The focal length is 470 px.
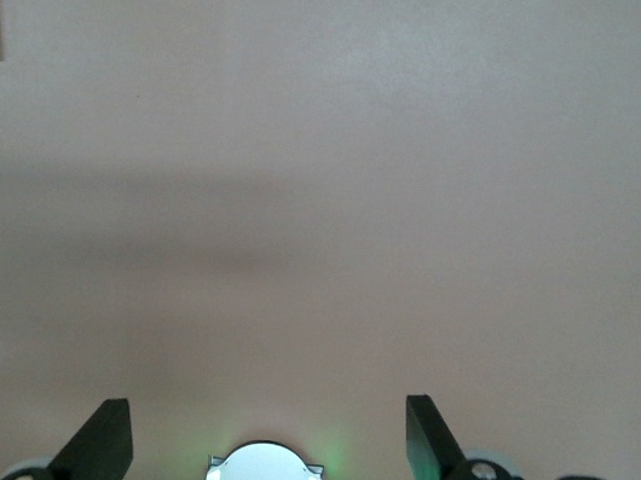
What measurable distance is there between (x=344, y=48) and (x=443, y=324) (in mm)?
406

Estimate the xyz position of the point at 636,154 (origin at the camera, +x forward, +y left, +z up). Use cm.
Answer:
(62.4, -41.5, 11.3)

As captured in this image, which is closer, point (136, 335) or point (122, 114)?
point (122, 114)

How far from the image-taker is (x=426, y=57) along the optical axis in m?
0.587

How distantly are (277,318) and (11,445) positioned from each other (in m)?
0.496

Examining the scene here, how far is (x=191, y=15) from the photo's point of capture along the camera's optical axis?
0.569m

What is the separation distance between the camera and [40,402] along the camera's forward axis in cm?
71.7

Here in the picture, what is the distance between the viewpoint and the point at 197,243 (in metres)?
0.650

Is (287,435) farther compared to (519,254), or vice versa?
(287,435)

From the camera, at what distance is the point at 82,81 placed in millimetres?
588

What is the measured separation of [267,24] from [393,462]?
674 millimetres

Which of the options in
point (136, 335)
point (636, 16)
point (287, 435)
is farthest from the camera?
point (287, 435)

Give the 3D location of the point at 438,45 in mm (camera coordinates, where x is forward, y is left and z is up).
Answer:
(583, -147, 243)

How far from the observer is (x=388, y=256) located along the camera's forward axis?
0.659 meters

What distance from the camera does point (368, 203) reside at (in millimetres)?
638

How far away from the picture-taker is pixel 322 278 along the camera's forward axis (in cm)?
66.7

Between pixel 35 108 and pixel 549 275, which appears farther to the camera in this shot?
pixel 549 275

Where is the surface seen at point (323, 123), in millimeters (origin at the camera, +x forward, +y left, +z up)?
(608, -4, 151)

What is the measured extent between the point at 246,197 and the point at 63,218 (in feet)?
0.852

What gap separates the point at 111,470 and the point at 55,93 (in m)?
0.599

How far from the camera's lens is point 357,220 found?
64.4 cm

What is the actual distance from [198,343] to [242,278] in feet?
0.410

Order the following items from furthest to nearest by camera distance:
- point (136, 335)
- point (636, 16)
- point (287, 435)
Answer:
point (287, 435), point (136, 335), point (636, 16)
